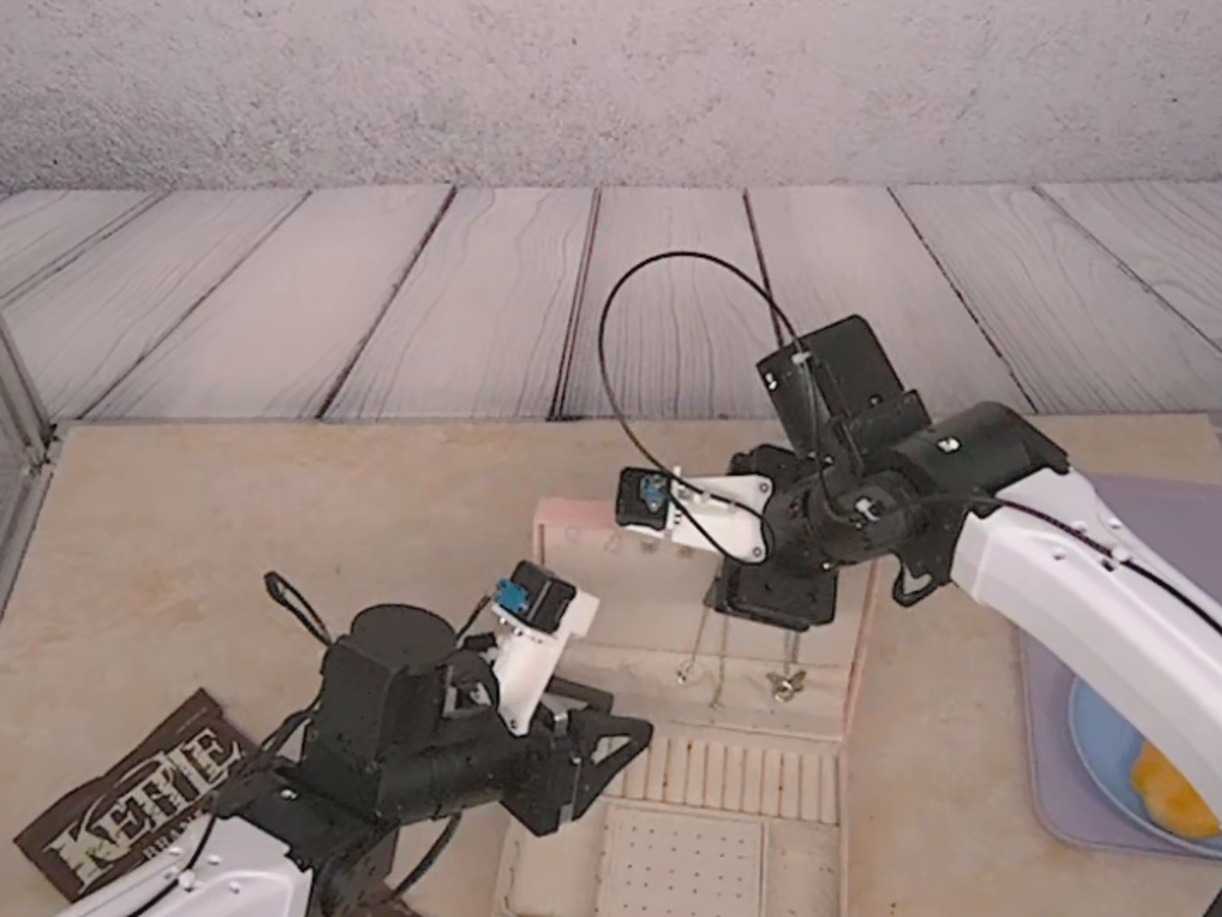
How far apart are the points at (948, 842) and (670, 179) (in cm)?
56.9
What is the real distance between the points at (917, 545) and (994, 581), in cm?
4.5
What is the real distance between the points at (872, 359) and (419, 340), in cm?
61.1
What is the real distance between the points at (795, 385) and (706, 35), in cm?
41.8
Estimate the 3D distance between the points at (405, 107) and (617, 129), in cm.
16.9
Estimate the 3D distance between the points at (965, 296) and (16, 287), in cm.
84.9
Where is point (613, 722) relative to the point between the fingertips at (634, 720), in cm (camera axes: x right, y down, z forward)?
-1.5, -0.7, -5.4
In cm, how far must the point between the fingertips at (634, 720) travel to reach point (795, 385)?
25.0
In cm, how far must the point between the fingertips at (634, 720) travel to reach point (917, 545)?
25.8
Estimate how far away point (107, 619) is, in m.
1.105
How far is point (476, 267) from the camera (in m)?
1.137
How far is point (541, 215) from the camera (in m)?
1.096
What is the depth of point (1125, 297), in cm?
116.3
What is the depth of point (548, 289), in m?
1.157
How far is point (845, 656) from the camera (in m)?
0.896
